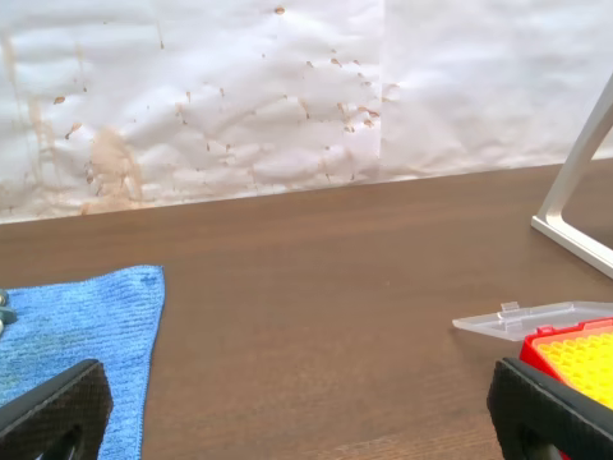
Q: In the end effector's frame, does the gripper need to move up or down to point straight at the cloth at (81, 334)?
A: down
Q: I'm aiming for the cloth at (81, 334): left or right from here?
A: left
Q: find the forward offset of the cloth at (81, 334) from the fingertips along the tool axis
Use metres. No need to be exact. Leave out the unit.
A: 0.20
